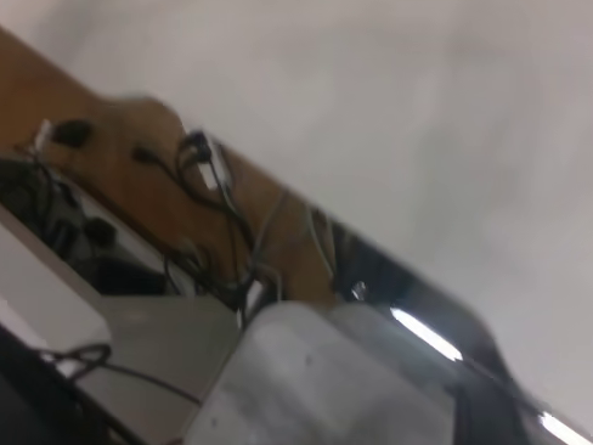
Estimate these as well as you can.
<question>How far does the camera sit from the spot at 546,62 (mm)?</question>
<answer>438 millimeters</answer>
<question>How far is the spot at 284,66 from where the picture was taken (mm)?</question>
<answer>536 millimeters</answer>
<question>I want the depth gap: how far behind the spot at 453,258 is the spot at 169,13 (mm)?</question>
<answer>144 millimeters</answer>
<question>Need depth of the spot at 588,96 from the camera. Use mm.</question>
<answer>423 millimeters</answer>
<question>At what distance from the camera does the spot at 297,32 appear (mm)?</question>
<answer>533 millimeters</answer>
